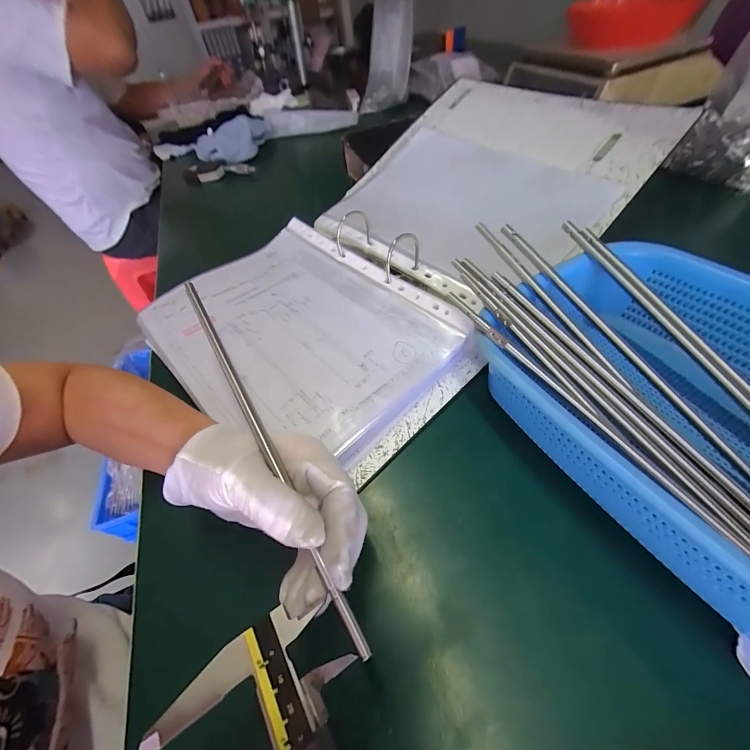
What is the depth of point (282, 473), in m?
0.202
